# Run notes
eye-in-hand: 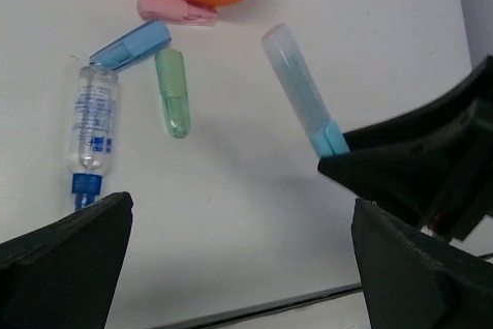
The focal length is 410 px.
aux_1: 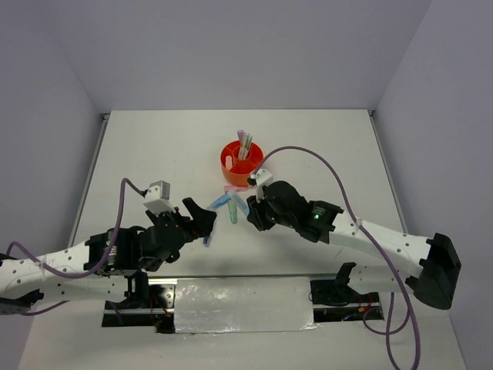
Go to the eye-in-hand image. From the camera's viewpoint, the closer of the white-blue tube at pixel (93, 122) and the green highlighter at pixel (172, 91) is the white-blue tube.
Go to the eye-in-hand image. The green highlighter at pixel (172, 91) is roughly 0.026m across.
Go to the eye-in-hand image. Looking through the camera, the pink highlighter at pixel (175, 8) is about 0.403m away.
